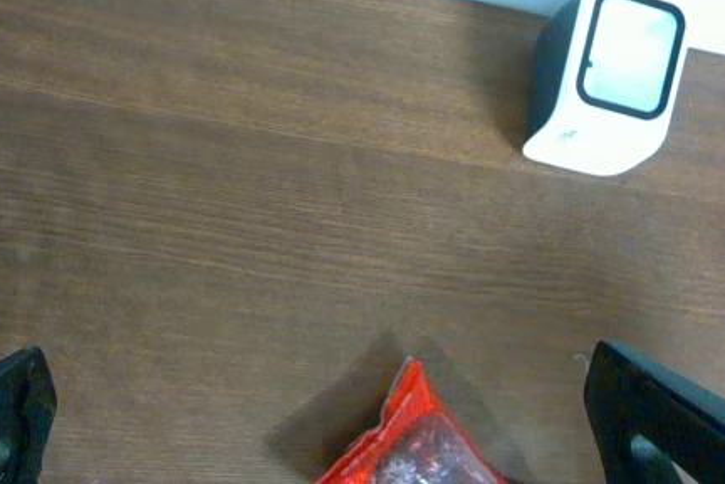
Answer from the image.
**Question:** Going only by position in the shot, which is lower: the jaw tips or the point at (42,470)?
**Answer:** The point at (42,470).

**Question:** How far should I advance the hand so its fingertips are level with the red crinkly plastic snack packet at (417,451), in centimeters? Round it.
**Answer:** 15 centimetres.

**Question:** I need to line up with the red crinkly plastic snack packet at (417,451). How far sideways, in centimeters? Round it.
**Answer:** Right by 6 centimetres.

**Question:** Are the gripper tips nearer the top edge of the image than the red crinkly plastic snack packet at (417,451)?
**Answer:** Yes.

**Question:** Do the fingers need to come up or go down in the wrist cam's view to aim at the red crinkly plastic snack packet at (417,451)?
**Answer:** Down.

